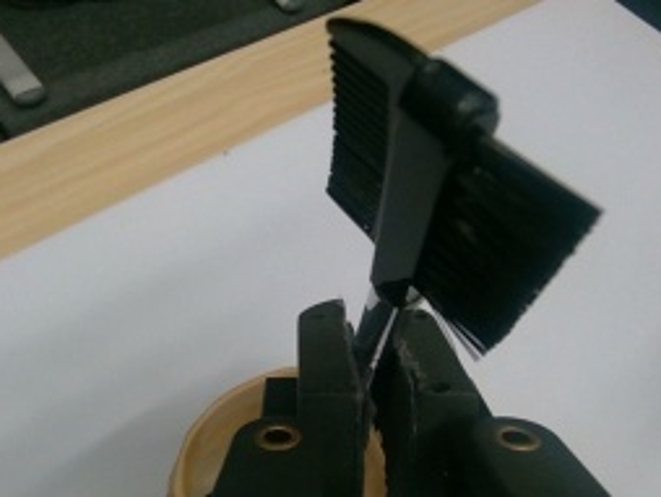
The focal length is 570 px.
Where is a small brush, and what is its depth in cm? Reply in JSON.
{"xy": [474, 225], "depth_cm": 7.4}
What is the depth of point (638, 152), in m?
0.400
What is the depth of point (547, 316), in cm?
32.3
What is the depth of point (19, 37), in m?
1.293
